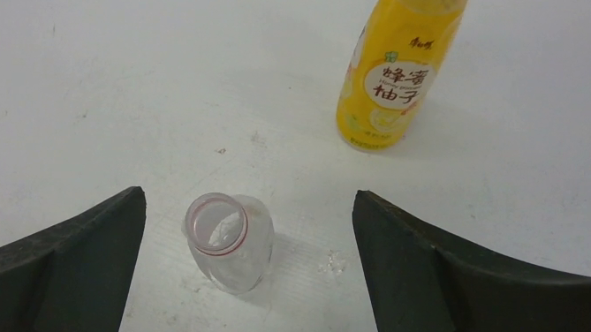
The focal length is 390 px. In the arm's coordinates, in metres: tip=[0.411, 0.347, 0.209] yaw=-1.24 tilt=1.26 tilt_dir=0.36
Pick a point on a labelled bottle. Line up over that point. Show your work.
Labelled bottle: pixel (411, 28)
Going straight down, the gripper lands at: (277, 257)
Gap right in the image ≈ 0.090 m
Gap up in the image ≈ 0.111 m
Image right, in the arm's axes = (cos(yaw), sin(yaw)) = (cos(-1.24), sin(-1.24)) = (0.325, -0.946)
Image up, in the arm's axes = (-sin(yaw), cos(yaw)) = (0.946, 0.325)
Move = gap right × image right + gap up × image up = 0.090 × (0.325, -0.946) + 0.111 × (0.946, 0.325) = (0.134, -0.049) m
Goal = tip + move = (0.411, 0.347) + (0.134, -0.049) = (0.545, 0.298) m
Length of the move = √(0.134² + (-0.049)²) = 0.143 m
Lined up before moving (within 0.02 m)? 0.143 ≥ 0.02, so no
